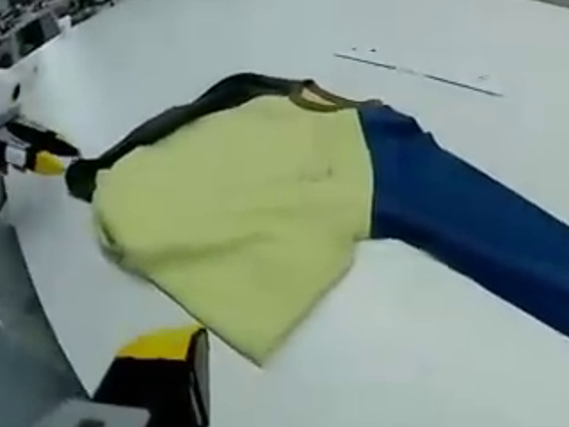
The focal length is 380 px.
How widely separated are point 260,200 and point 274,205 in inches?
0.69

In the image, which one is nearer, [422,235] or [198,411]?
[198,411]

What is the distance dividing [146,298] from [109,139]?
321 mm

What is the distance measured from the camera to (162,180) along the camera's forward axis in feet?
1.356

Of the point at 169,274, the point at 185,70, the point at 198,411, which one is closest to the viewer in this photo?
the point at 198,411

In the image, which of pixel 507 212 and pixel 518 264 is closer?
pixel 518 264

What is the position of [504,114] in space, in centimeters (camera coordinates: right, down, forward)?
(26.6, -12.0, 39.1)

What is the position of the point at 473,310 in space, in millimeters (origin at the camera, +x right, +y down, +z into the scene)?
(135, 77, 249)

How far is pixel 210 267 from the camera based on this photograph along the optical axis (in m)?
0.328

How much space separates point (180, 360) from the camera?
96 millimetres

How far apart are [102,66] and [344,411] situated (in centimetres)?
91.8

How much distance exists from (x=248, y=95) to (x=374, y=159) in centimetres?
23.5

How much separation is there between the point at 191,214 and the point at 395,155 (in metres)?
0.219

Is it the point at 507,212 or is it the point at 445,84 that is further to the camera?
the point at 445,84

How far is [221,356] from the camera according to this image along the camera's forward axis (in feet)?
0.912

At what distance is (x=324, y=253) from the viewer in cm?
30.9

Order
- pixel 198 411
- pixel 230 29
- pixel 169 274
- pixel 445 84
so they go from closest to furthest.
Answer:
pixel 198 411
pixel 169 274
pixel 445 84
pixel 230 29

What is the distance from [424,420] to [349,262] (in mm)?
140

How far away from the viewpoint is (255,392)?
0.829ft

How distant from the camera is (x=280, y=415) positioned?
0.237 metres

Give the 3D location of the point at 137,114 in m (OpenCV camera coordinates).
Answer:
(-0.255, -0.149, 0.583)

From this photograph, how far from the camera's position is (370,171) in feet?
1.193

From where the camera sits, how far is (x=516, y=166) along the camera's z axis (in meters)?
0.331
